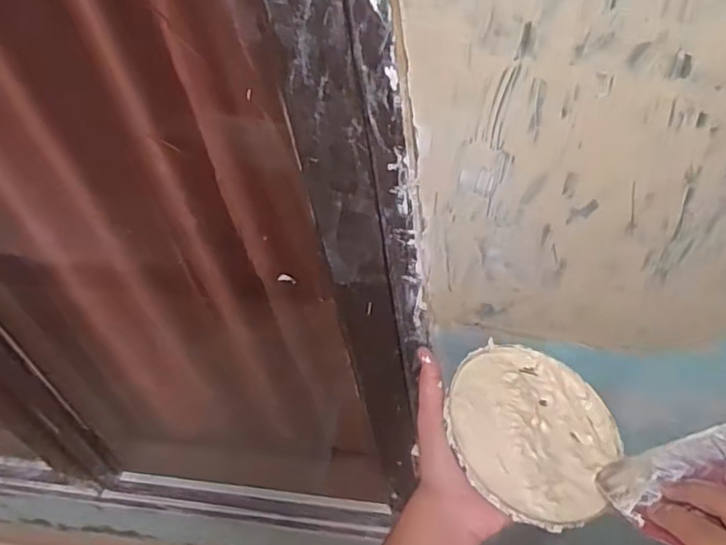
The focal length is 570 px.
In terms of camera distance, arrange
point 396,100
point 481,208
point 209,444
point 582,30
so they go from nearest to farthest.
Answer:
point 582,30 → point 396,100 → point 481,208 → point 209,444

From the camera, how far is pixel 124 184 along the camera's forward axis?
1150 millimetres

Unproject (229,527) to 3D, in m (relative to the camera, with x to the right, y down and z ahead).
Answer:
(-0.284, 0.550, 1.307)

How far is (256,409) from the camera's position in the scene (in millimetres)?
1339

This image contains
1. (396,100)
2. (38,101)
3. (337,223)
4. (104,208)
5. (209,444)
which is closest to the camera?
(396,100)

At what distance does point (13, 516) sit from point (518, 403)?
4.977 feet

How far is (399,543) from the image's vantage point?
43.5 centimetres

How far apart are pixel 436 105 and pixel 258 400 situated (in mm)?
1002

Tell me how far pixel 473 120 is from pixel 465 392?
22.8cm

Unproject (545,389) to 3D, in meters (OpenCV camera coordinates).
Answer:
(0.160, 0.101, 0.495)

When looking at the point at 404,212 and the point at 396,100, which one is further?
the point at 404,212

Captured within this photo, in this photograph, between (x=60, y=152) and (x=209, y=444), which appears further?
(x=209, y=444)

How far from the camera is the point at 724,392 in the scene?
67.1 cm

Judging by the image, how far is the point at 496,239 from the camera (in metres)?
0.570

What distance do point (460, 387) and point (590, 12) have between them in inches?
11.97

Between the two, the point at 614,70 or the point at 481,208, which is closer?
the point at 614,70

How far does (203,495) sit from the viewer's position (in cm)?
125.3

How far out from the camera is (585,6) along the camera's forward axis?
1.291ft

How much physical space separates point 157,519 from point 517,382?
1118 mm

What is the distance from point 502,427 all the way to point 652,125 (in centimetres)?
27.3

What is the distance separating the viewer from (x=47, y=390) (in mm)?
1101

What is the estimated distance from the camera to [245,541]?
1336 mm

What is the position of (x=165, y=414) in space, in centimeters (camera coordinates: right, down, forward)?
(-41.1, 29.6, 126.7)
